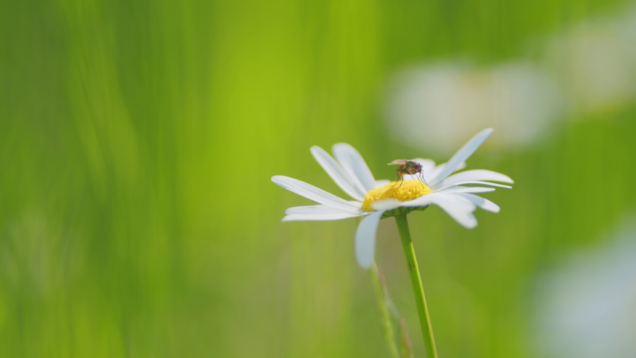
Query: How long is the white petal seen at 311,192 at its longest point?
A: 1.8cm
B: 3.8cm
Result: A
Query: Please estimate the real-world length of the yellow flower center seen at 396,192, taking its longest visible dimension. In centimetres, please.
Result: 1.3cm.
Query: Work out how long the daisy seen at 393,193 is.
A: 2.7cm
B: 4.5cm
C: 1.6cm
Result: B
Query: What depth would a depth sensor at the camera report for the white petal seen at 311,192?
A: 7.4cm
B: 14.4cm
C: 28.0cm
Result: B
